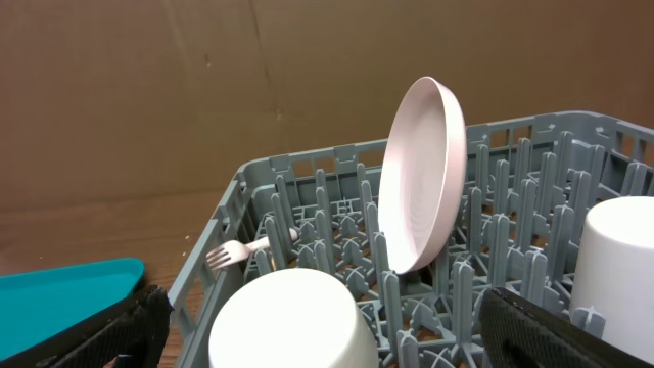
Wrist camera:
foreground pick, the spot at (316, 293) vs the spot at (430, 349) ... the spot at (316, 293)
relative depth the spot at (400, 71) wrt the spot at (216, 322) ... 331 millimetres
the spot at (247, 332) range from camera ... 207 millimetres
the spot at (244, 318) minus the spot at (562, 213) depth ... -55 millimetres
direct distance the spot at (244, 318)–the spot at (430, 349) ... 153 millimetres
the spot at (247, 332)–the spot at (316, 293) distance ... 51 millimetres
